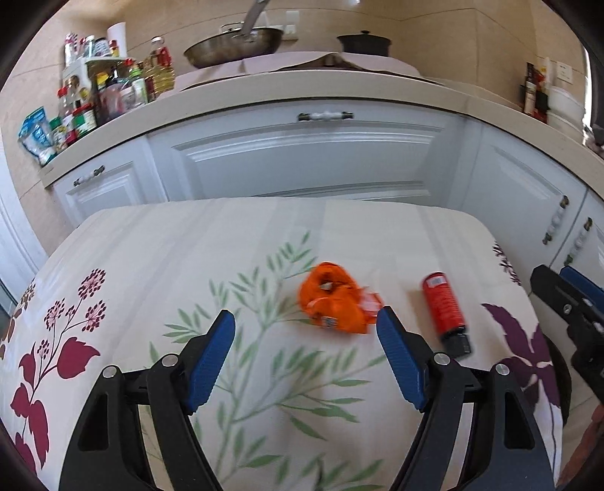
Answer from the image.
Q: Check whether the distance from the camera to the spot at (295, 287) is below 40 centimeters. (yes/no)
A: Yes
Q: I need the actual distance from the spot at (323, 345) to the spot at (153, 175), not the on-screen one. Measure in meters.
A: Around 0.52 meters
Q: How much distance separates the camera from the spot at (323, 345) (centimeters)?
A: Around 15 centimeters
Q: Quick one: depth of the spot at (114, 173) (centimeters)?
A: Around 39 centimeters
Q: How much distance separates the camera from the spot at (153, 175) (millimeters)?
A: Around 428 millimeters
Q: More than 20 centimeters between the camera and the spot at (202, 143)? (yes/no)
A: Yes
